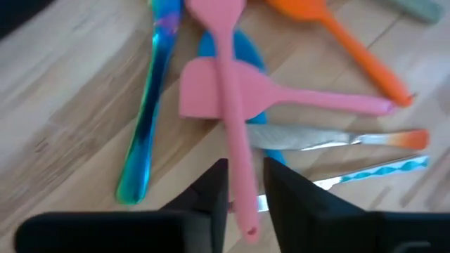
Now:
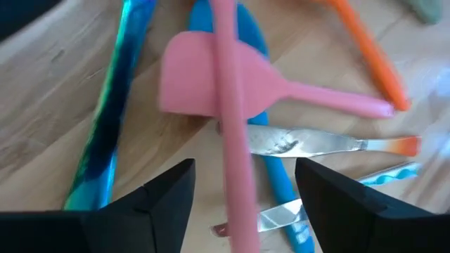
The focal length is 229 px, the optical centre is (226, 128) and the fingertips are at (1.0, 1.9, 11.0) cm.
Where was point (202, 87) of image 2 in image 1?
[210, 98]
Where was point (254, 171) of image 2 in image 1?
[254, 162]
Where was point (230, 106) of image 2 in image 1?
[232, 110]
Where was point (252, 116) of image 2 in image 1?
[250, 118]
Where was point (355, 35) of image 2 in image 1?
[344, 44]
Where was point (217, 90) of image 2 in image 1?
[221, 100]
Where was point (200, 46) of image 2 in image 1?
[207, 68]
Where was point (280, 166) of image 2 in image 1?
[280, 156]
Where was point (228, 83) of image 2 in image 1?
[230, 93]
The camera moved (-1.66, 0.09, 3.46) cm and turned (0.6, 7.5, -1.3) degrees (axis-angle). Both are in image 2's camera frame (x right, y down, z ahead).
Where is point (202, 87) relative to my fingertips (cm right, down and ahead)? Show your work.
In image 1: (210, 98)
Lens distortion: small
Without the rotation = (210, 98) rotated by (-0.6, -7.5, 1.3) degrees = (180, 99)
Parallax in x = 180 - 202 = -22 px
Pixels from centre = 180 - 226 = -46 px
Depth = (focal length * move right - pixels from centre * move ahead) / parallax = (229 * (-1.66) - (-46) * 3.46) / (-22) = (-380.14 - (-159.16)) / (-22) = -220.98 / (-22) = 10.0 cm
Right of the camera = (x - centre x) * depth / focal length = (202 - 226) * 10.0 / 229 = -1.0 cm
Down from the camera = (y - centre y) * depth / focal length = (87 - 128) * 10.0 / 229 = -1.8 cm
Offset = (right, down, depth) - fingertips = (-1.0, -1.8, 10.0) - (1.0, 1.9, 11.0) = (-2.0, -3.7, -1.0) cm
If I closed now, would that point be between the fingertips? no
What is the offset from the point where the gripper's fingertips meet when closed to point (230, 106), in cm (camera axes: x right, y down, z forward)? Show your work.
In image 1: (232, 110)
Lens distortion: small
Without the rotation = (232, 110) rotated by (-0.6, -7.5, 1.3) degrees = (202, 112)
Parallax in x = 202 - 230 = -28 px
Pixels from centre = 202 - 226 = -24 px
Depth = (focal length * move right - pixels from centre * move ahead) / parallax = (229 * (-1.66) - (-24) * 3.46) / (-28) = (-380.14 - (-83.04)) / (-28) = -297.1 / (-28) = 10.6 cm
Right of the camera = (x - centre x) * depth / focal length = (230 - 226) * 10.6 / 229 = 0.2 cm
Down from the camera = (y - centre y) * depth / focal length = (106 - 128) * 10.6 / 229 = -1.0 cm
Offset = (right, down, depth) - fingertips = (0.2, -1.0, 10.6) - (1.0, 1.9, 11.0) = (-0.8, -2.9, -0.4) cm
If I closed now, would that point be between the fingertips? no
